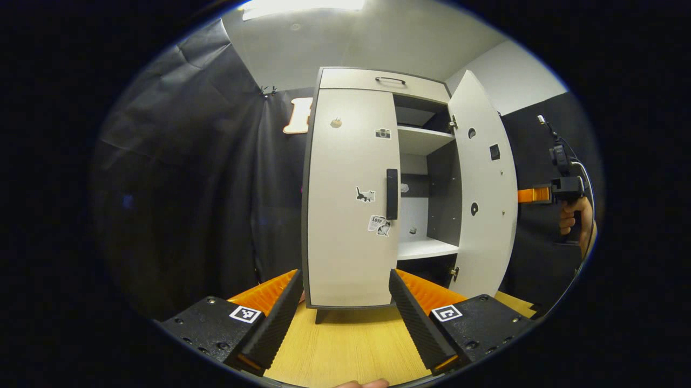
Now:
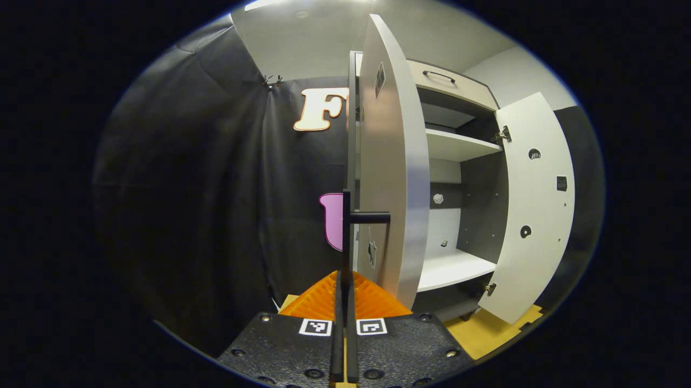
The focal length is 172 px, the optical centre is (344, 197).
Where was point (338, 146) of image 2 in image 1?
hidden
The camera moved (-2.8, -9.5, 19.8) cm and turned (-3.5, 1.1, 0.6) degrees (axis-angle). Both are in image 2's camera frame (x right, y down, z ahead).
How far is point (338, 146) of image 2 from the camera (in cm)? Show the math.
Match in image 1: hidden, so can't triangulate
Estimated depth ≈ 56.6 cm
